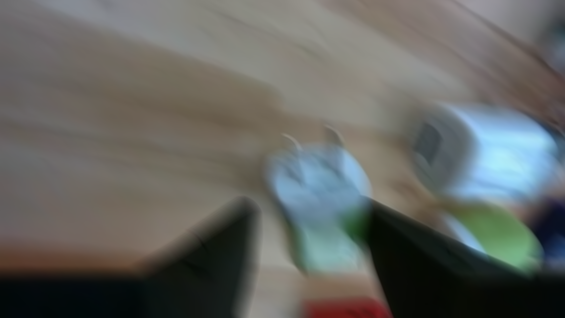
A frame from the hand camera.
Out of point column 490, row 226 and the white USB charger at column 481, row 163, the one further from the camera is point column 490, row 226.
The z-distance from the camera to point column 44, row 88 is 8.1 centimeters.
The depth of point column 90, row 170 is 9.7 centimeters.
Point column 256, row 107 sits 9.3 centimeters from the camera.
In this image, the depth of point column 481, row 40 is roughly 9.2 centimeters.
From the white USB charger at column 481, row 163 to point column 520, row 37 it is 4.6 centimeters.
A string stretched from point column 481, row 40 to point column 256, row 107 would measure 7.6 centimeters.
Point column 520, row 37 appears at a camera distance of 9.3 centimeters.
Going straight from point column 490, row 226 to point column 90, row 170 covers 16.1 centimeters.
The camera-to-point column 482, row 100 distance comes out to 10.5 centimeters.
